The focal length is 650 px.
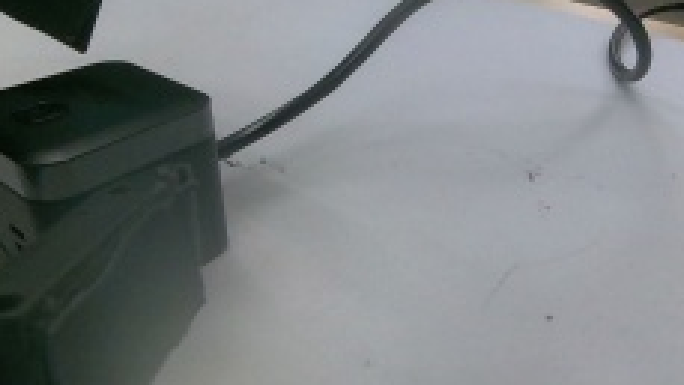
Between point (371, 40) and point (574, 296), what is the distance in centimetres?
13.3

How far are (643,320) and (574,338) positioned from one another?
0.079 ft

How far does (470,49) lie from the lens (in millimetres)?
401

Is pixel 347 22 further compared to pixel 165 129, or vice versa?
pixel 347 22

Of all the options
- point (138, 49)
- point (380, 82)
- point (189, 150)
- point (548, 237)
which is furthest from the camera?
point (138, 49)

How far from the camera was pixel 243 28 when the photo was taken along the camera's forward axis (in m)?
0.447

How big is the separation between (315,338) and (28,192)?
3.42 inches

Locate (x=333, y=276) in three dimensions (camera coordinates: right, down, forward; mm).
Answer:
(-2, 27, 221)

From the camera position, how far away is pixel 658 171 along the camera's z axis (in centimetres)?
26.8

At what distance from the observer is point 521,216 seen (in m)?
0.245

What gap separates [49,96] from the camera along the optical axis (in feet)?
0.673

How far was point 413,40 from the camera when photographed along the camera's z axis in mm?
418

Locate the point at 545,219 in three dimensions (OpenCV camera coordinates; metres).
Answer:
(0.078, 0.010, 0.242)

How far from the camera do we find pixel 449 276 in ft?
0.713

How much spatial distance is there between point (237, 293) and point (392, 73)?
19.6 cm

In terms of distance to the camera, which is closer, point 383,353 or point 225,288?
point 383,353

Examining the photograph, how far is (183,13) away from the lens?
47.9 cm

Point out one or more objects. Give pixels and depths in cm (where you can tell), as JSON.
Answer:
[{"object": "cube", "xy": [79, 141], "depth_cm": 18.2}, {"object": "cable", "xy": [410, 4]}]
